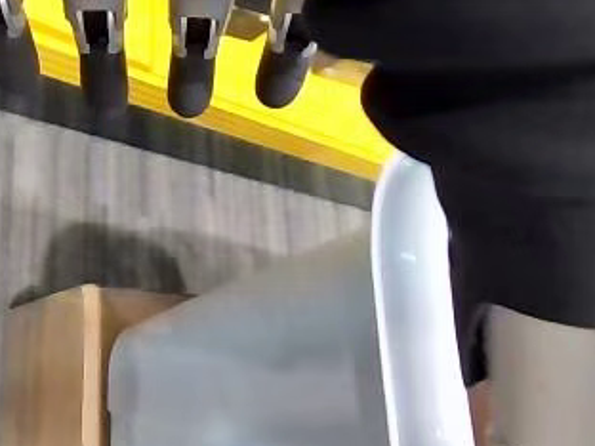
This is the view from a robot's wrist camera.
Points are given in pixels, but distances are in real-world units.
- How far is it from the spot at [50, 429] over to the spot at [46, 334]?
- It comes to 9.0 cm.
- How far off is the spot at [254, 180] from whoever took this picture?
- It's about 84.3 cm away.
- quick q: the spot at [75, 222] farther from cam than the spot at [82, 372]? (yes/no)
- Yes.
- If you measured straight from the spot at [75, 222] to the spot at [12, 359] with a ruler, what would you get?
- Estimated: 15.9 cm.
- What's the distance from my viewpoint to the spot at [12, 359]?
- Roughly 54.8 cm from the viewpoint.
